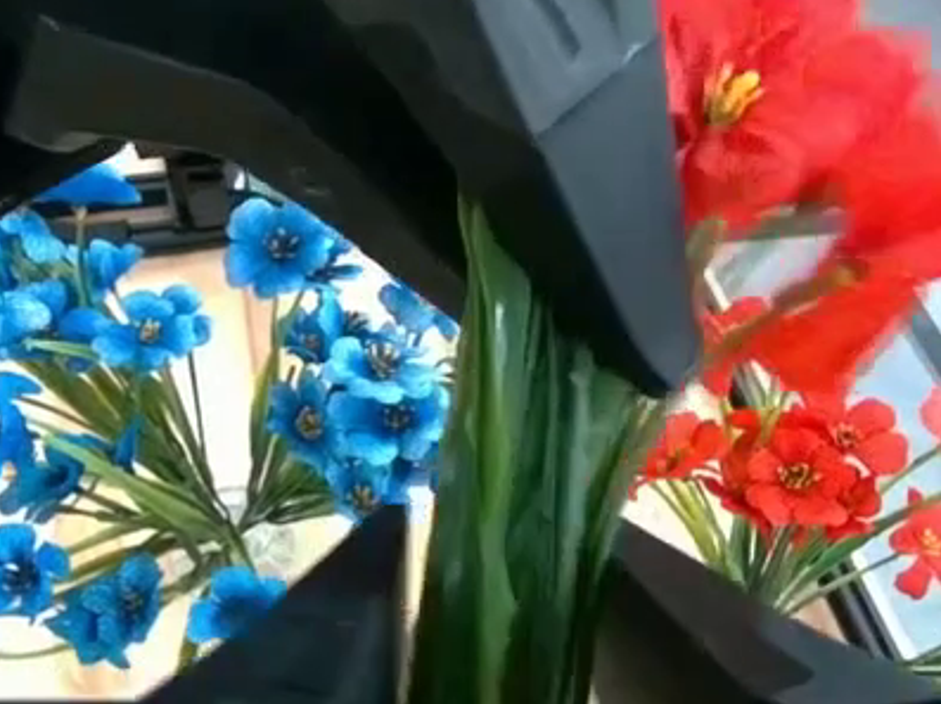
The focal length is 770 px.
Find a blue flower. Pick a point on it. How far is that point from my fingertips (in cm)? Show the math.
Where the fingertips would meet: pixel (510, 544), depth ≈ 10.9 cm
Blue flower: pixel (240, 596), depth ≈ 25.7 cm
Ahead = object depth − fingertip depth = 25.7 − 10.9 = 14.8 cm
Right of the fingertips ≈ -7.6 cm
Down from the fingertips ≈ 4.3 cm
Total distance = √(ahead² + right² + down²) = √(14.8² + (-7.6)² + 4.3²) = 17.2 cm
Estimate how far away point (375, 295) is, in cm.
24.6
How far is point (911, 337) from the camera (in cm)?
175.0
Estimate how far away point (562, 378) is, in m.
0.084
